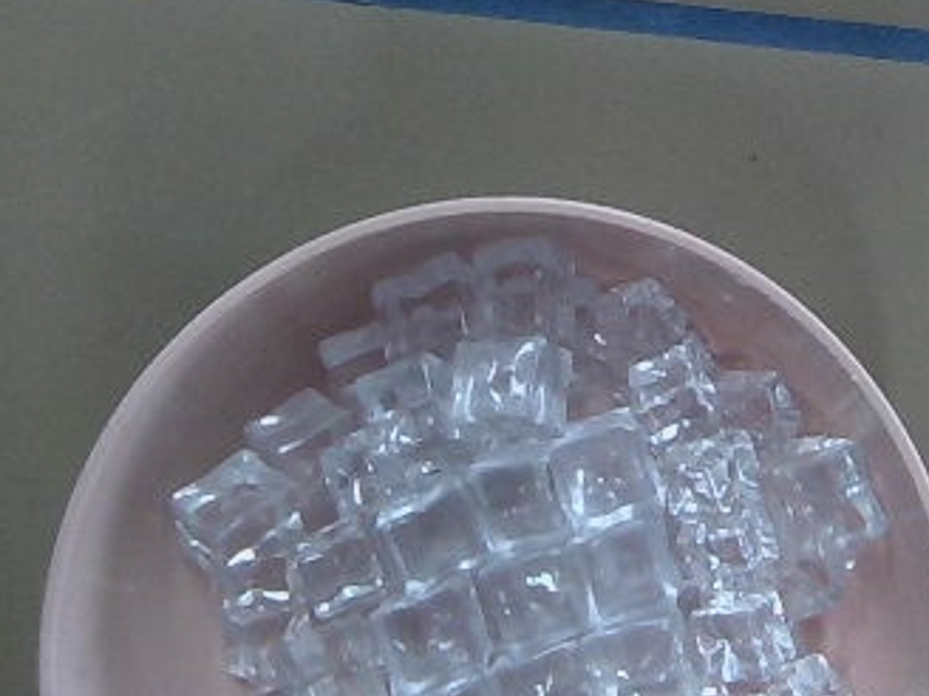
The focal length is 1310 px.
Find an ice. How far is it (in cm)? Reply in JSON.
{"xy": [531, 592], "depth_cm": 32.3}
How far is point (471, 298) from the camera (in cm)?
32.6
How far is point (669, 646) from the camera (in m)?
0.322
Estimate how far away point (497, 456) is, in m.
0.323
